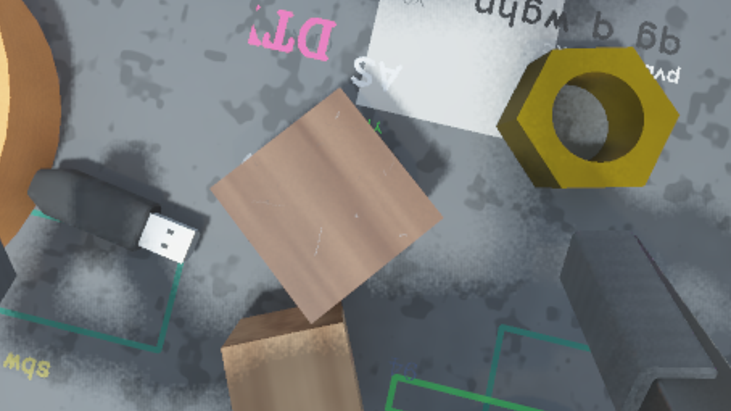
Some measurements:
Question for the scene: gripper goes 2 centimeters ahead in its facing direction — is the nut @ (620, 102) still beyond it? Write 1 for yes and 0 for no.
1

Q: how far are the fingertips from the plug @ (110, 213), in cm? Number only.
5.7

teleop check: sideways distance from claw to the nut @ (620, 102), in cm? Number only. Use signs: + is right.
+7.8

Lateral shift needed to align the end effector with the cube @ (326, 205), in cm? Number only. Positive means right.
+0.7

